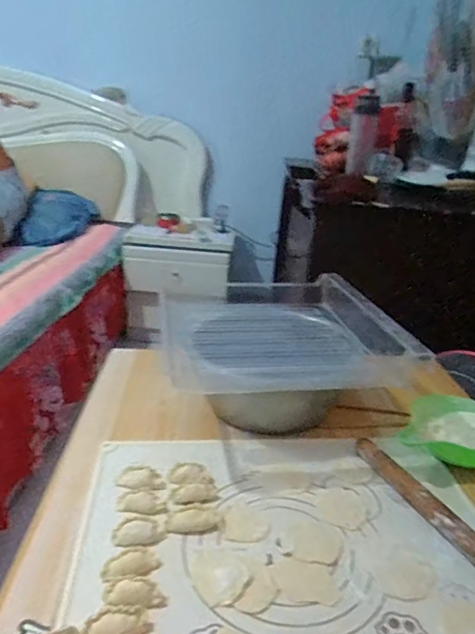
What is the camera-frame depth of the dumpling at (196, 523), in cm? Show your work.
Edge pixels: (166, 521), (220, 521)
Physical size across the view ~ 6.3 cm
Size in pixels = 220 - 166 = 54 px
Focal length ~ 490 px
Distance from the camera = focal length * physical size / size in pixels = 490 * 6.3 / 54 = 57.2 cm
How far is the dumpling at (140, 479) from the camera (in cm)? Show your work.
Edge pixels: (116, 482), (164, 482)
Physical size across the view ~ 6.3 cm
Size in pixels = 164 - 116 = 48 px
Distance from the camera = focal length * physical size / size in pixels = 490 * 6.3 / 48 = 64.3 cm
